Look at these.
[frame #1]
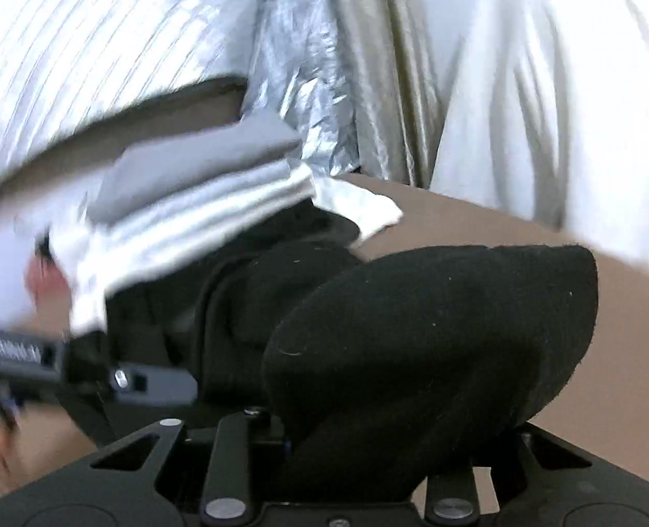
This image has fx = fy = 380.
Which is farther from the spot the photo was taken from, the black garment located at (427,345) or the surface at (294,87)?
The surface at (294,87).
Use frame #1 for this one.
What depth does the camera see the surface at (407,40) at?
About 1060 mm.
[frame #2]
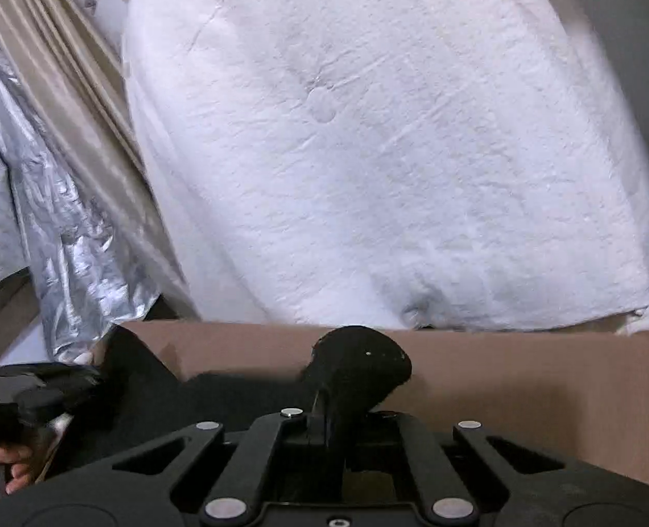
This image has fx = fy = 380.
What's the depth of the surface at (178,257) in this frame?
About 785 mm.
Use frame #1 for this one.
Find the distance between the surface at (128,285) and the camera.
About 413 mm.
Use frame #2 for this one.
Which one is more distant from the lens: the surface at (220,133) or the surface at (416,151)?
The surface at (220,133).
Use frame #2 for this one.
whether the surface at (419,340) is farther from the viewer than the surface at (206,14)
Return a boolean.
False
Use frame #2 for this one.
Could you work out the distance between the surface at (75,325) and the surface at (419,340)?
About 1080 mm.
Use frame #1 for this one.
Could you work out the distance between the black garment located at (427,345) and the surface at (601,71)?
About 705 mm.
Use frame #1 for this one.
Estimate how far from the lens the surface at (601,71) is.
About 472 mm.
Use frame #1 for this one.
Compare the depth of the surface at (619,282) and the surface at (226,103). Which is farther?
The surface at (226,103).
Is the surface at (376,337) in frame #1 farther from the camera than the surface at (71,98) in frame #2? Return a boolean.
False
